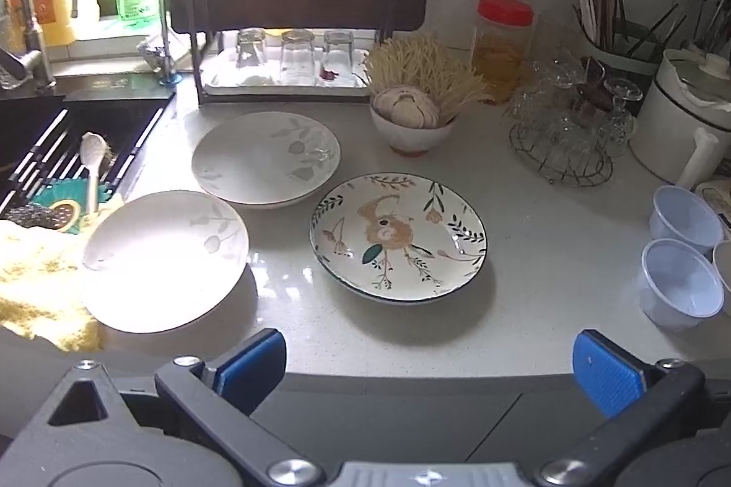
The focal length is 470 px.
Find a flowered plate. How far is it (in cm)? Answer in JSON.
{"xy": [395, 236], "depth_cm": 50.9}
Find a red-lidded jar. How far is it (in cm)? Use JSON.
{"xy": [502, 31], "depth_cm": 69.1}
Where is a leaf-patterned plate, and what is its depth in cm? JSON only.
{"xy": [168, 255], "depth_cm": 44.4}
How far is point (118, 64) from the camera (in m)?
0.697
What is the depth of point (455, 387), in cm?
42.3
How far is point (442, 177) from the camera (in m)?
0.607
